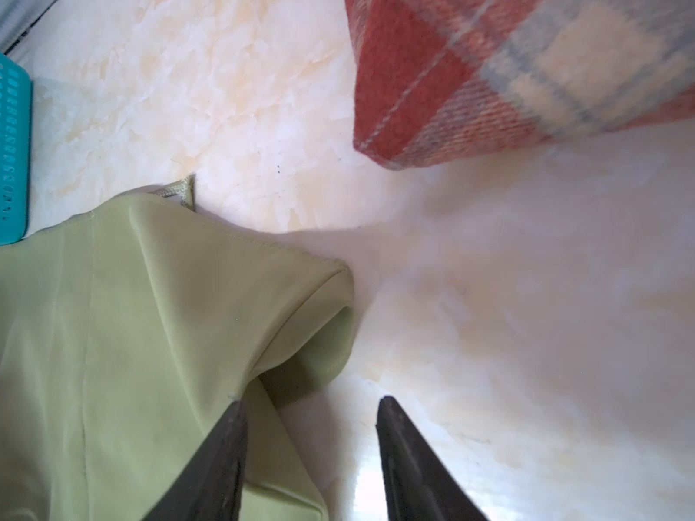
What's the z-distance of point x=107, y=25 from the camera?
25 centimeters
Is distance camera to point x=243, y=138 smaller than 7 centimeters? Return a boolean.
false
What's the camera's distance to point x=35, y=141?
29 centimeters
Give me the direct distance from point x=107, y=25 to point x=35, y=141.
16 centimeters
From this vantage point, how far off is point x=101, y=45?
25 centimeters
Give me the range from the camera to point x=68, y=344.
23 centimeters
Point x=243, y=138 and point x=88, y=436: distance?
24 centimeters
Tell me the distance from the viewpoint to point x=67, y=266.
25 centimeters
